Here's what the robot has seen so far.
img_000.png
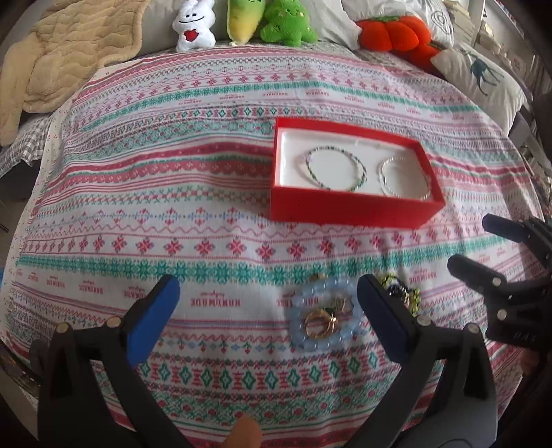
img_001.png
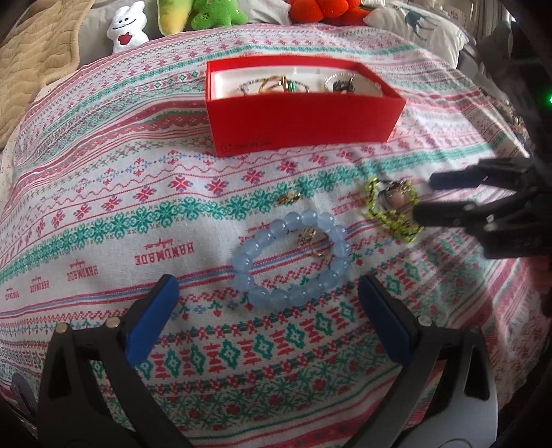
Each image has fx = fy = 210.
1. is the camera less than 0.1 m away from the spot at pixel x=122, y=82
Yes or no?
No
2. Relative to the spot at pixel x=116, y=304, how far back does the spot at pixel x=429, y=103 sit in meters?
0.16 m
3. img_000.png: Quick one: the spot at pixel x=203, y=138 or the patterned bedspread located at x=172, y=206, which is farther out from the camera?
The spot at pixel x=203, y=138
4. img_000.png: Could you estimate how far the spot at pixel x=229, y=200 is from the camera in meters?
0.20 m
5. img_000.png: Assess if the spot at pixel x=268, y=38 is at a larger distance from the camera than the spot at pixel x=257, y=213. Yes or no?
Yes
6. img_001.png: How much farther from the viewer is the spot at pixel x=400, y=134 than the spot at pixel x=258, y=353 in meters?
0.11 m
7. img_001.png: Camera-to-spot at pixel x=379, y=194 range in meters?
0.15 m
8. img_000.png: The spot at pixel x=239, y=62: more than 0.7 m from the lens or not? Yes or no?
No
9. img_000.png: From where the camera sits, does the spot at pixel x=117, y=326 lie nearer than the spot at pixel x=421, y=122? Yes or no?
Yes
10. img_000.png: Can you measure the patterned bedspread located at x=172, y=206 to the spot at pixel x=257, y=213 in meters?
0.08 m
